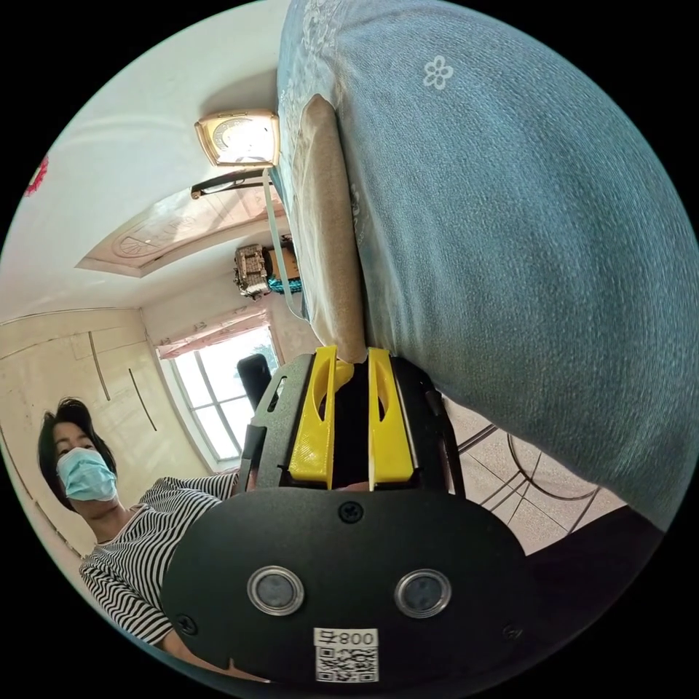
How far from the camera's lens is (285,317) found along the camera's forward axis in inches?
113.40

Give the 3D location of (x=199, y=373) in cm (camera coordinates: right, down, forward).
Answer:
(-251.0, 28.4, 290.6)

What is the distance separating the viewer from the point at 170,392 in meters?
2.615

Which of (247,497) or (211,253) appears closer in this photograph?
(247,497)

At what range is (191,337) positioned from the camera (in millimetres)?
2536

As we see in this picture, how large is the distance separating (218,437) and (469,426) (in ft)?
13.539

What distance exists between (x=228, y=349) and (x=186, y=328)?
765mm

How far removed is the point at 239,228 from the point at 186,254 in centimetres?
61.6

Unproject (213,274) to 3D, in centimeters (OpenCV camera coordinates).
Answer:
(-190.8, -115.7, 238.5)

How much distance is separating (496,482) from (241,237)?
2.638 m

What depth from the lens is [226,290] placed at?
2.576 meters

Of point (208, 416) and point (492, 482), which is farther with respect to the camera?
point (208, 416)

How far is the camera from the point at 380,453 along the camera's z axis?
6.6cm

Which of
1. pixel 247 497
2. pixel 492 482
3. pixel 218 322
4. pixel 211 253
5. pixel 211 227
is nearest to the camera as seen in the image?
pixel 247 497

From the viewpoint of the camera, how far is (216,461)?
3.334 metres

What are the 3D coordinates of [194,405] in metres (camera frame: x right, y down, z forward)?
(-2.794, 0.899, 3.027)

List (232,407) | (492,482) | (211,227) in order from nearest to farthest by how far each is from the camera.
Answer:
(492,482)
(211,227)
(232,407)

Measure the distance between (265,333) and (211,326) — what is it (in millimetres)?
832

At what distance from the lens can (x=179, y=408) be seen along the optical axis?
274.5 cm

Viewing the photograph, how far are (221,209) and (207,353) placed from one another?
7.790 ft

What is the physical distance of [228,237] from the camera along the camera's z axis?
5.269ft

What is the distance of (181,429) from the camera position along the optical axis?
274.6 cm

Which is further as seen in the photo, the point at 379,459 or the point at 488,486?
the point at 488,486
